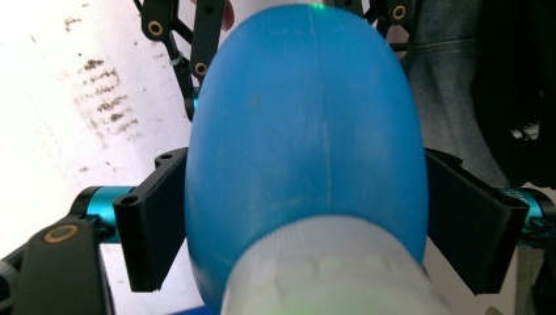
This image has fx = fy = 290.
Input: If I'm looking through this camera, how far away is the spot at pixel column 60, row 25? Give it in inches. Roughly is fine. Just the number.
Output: 9
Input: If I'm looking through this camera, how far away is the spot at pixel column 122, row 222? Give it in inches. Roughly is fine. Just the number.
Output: 3
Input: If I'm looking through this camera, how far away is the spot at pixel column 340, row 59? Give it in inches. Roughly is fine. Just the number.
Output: 3
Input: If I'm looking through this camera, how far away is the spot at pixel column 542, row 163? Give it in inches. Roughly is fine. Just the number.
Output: 14
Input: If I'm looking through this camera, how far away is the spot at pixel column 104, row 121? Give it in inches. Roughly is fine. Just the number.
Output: 10
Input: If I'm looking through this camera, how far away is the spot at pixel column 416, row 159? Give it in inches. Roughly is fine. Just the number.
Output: 3
